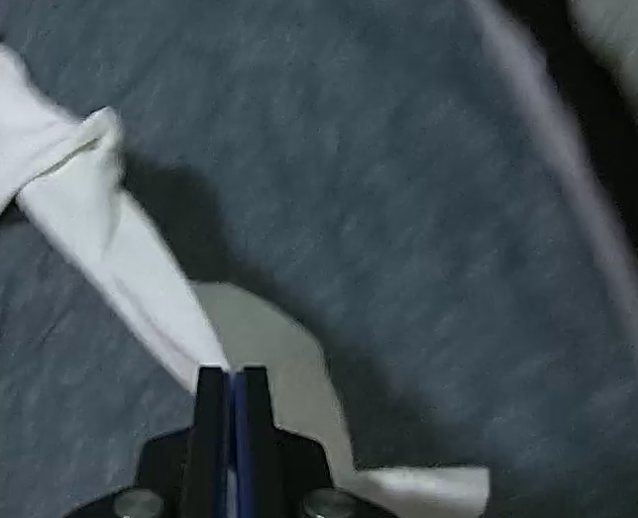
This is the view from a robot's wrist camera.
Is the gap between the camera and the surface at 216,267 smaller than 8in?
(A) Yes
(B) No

B

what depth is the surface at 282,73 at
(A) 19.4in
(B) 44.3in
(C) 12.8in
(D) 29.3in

C

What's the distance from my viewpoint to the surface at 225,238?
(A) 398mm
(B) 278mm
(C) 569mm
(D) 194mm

B

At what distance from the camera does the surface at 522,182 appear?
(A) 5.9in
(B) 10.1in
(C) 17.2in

B

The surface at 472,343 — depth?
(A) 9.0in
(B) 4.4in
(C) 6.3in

A

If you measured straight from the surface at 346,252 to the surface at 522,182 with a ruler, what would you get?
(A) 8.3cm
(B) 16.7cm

A

